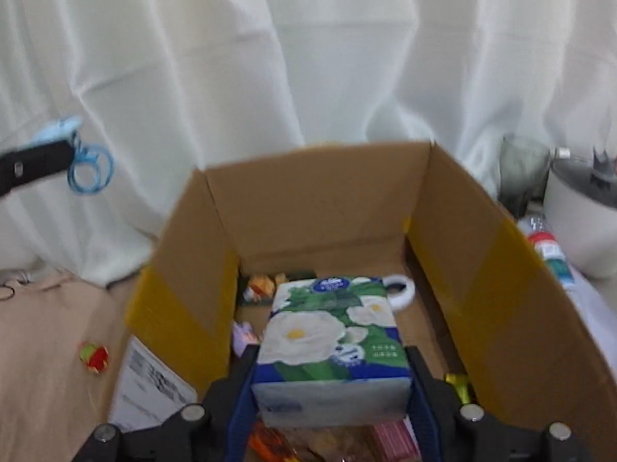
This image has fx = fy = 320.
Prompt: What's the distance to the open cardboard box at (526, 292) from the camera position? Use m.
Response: Around 0.174 m

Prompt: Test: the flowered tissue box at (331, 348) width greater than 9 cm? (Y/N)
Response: N

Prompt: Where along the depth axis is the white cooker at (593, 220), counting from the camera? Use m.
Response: Around 0.298 m

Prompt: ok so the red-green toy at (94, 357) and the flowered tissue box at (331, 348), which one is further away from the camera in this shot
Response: The red-green toy

